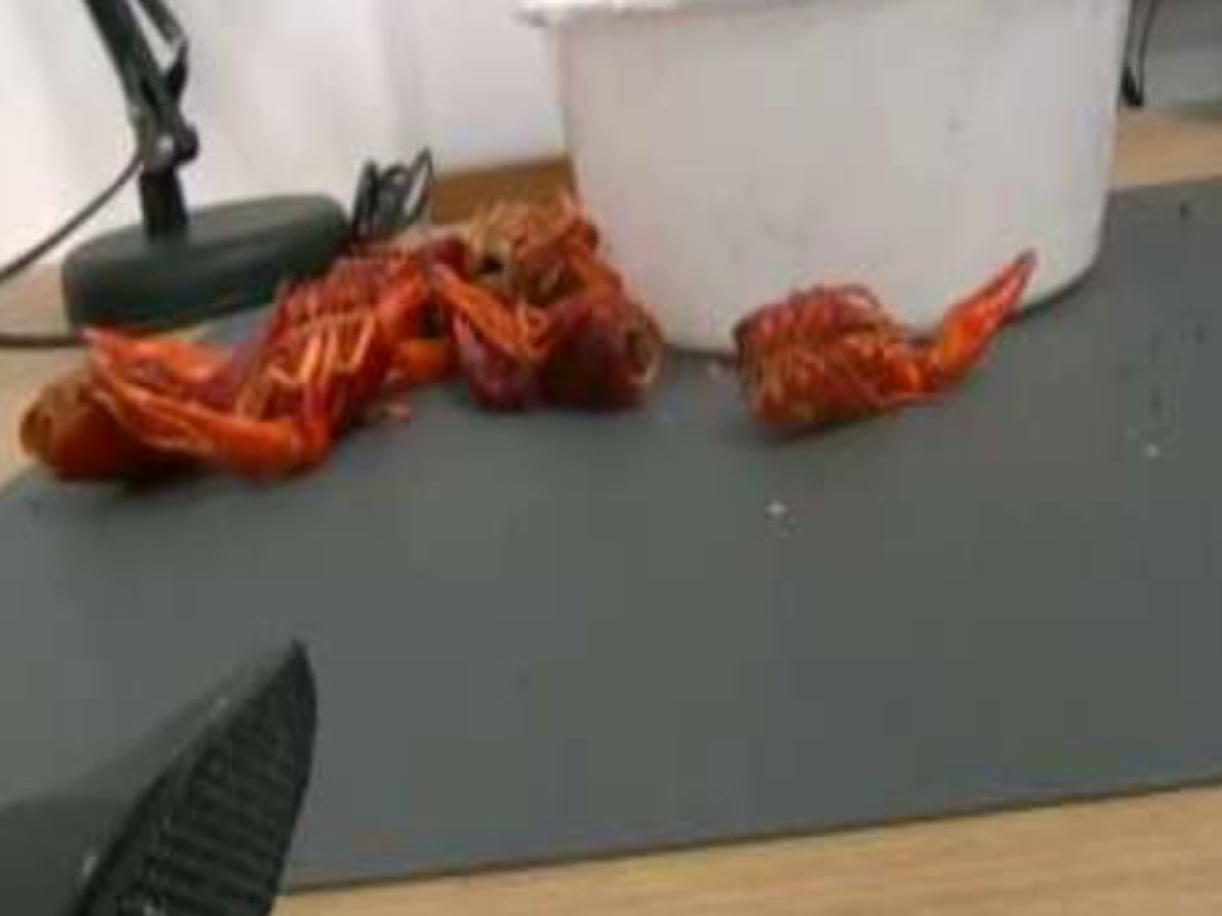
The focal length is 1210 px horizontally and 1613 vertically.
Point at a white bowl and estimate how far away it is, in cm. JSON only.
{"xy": [843, 117], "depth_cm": 34.9}
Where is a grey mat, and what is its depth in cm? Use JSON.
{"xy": [904, 574], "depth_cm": 25.2}
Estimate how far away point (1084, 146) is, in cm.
38.9
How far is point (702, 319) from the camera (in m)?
0.392
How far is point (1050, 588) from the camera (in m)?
0.238
